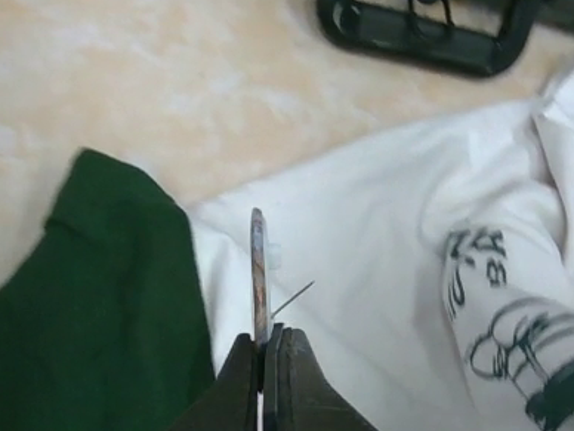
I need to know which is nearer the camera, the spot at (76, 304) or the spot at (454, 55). It looks like the spot at (76, 304) is nearer.
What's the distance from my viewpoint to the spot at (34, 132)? About 30.5 cm.
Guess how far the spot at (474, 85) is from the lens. 41.0 cm or so.
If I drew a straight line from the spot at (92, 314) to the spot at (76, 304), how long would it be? 0.8 cm
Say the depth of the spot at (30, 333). 24.7 cm or so.
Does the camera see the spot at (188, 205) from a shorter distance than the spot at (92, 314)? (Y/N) N
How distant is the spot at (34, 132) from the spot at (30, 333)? Approximately 10.5 cm.
